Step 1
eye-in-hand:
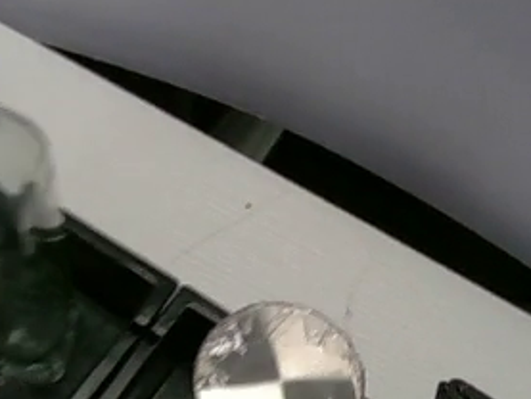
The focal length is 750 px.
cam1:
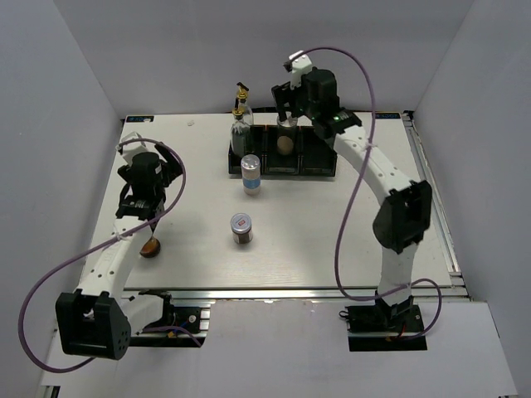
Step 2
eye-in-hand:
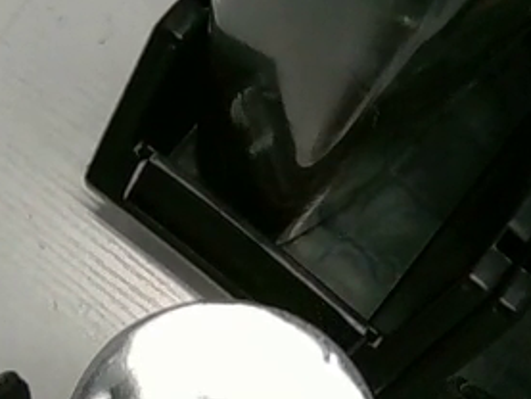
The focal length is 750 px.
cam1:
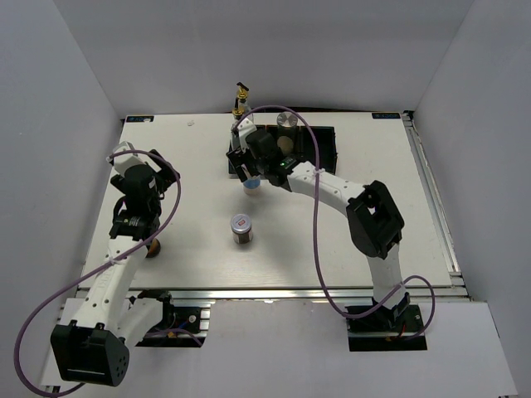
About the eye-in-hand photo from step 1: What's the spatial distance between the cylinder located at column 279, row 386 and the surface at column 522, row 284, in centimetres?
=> approx 30.1 cm
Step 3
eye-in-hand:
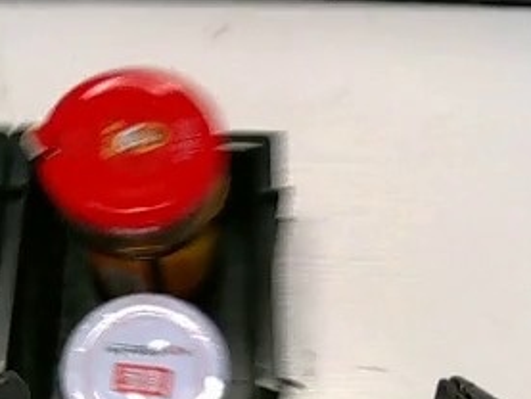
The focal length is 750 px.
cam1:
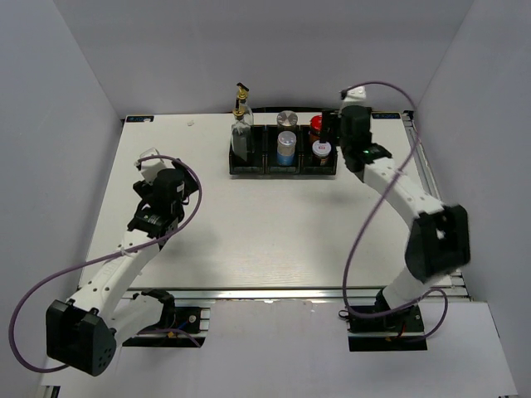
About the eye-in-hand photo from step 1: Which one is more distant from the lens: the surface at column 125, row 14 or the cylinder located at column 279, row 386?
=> The surface at column 125, row 14, I'd say.
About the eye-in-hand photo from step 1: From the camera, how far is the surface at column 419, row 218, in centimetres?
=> Close to 54.7 cm.
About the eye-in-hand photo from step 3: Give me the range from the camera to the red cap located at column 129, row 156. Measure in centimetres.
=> Around 26.2 cm.
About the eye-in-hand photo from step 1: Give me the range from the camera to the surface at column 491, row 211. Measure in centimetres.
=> Its depth is about 51.8 cm.
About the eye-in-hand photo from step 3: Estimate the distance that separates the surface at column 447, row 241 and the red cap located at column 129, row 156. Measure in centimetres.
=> Around 21.3 cm.
